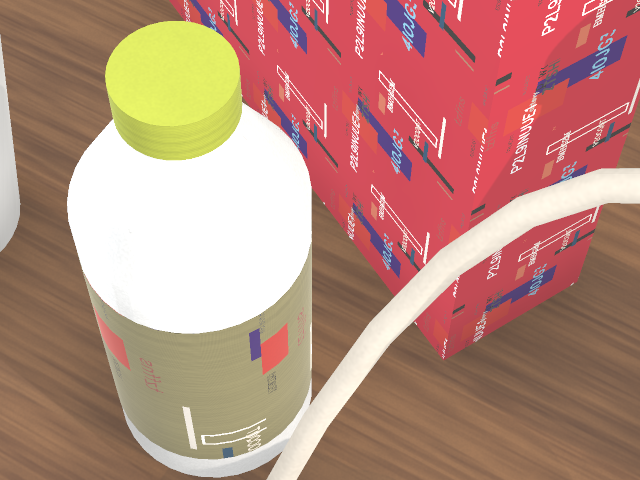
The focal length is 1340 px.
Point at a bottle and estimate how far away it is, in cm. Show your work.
Location: (197, 255)
Endpoints: (76, 249), (311, 249)
Apparent span = 311 - 76 = 235 px
True span ~ 6.0 cm
Depth = focal length * true span / apparent span = 1340 * 6.0 / 235 = 34.2 cm
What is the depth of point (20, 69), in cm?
50.7
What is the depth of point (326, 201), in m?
0.471
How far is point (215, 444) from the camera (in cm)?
39.9
